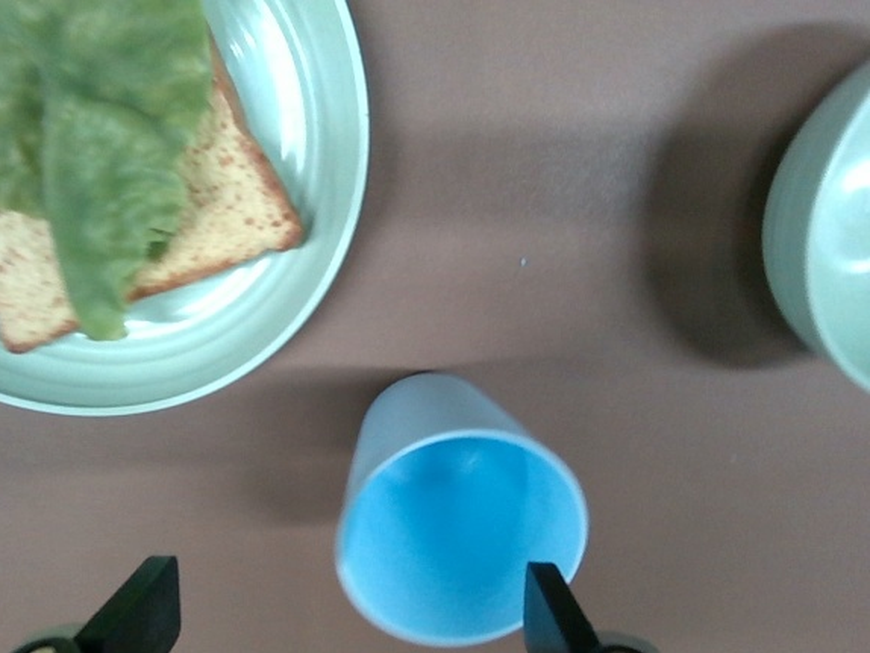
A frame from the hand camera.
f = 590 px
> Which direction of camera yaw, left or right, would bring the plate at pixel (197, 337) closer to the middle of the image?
Left.
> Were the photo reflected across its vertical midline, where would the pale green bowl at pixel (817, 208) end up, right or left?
Left.
